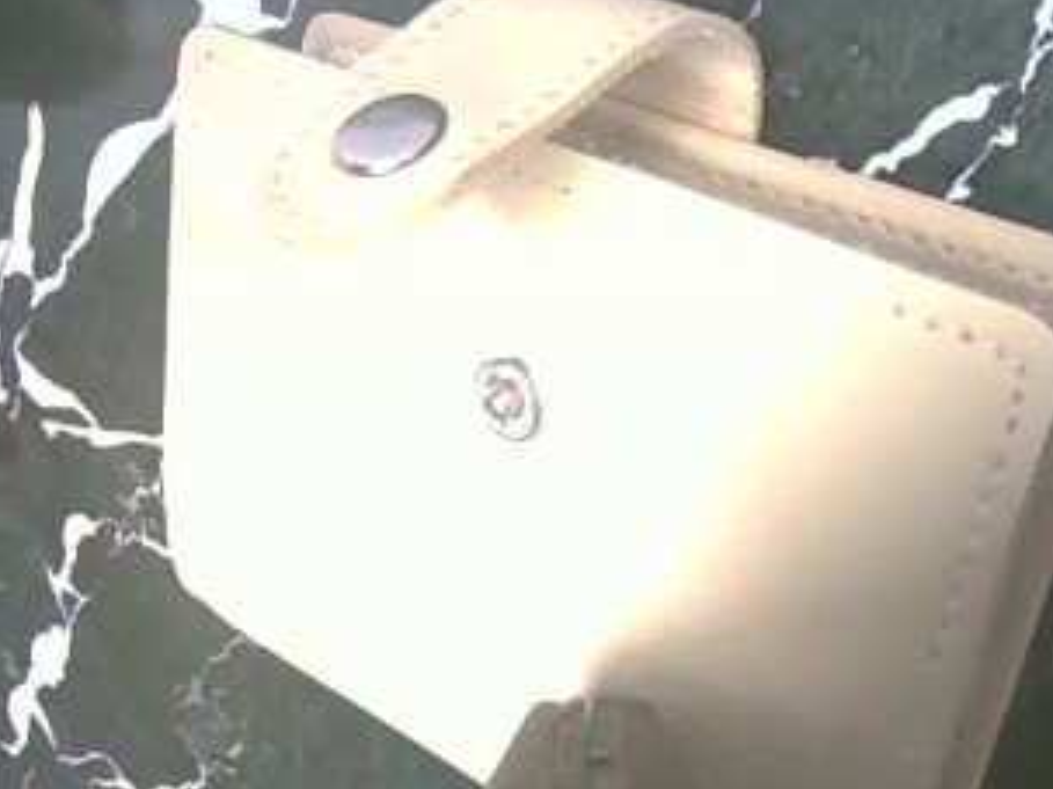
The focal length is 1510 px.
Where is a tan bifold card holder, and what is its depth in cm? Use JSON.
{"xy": [644, 397], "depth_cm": 13.7}
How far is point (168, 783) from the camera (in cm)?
23.8
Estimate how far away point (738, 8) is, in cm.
14.6
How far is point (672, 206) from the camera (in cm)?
13.0
